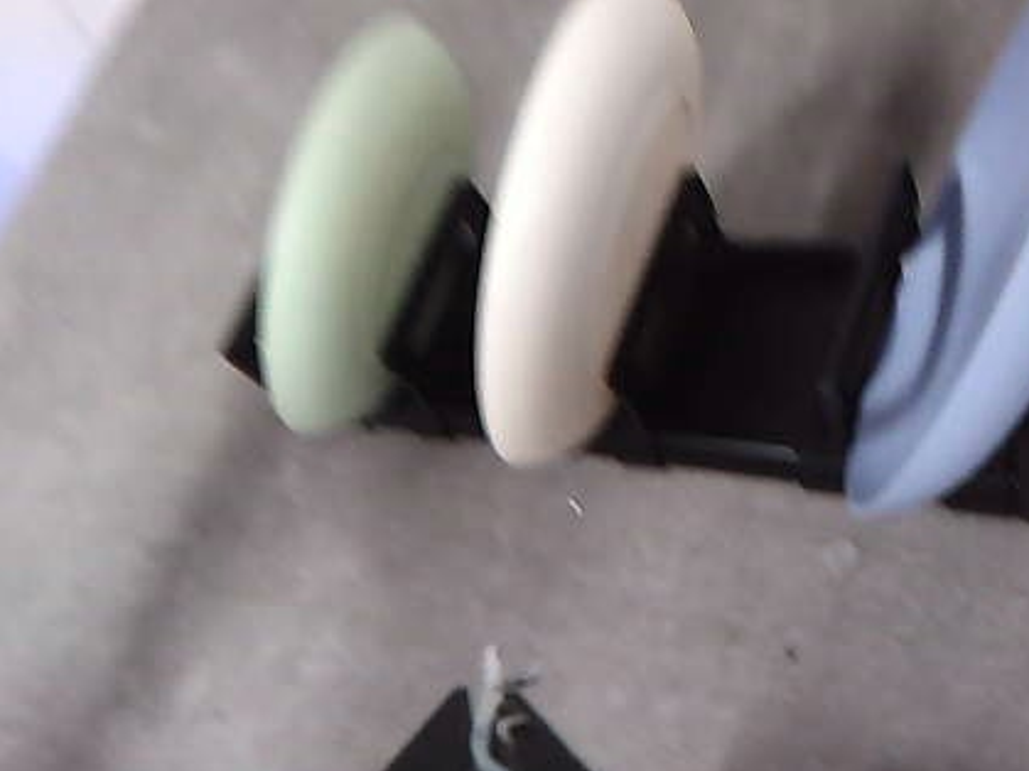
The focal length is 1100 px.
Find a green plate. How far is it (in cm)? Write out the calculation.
Pixel: (384, 146)
Opposite edges: (283, 421), (427, 32)
Apparent span = √((427 − 283)² + (421 − 32)²) = 415 px
Real span ≈ 18.1 cm
Distance from the camera = focal length × real span / apparent span = 1100 × 18.1 / 415 = 48.0 cm
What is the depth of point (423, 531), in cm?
56.7
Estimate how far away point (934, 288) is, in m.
0.421
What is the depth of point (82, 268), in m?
0.850
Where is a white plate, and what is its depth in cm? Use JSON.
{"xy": [597, 163], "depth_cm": 39.3}
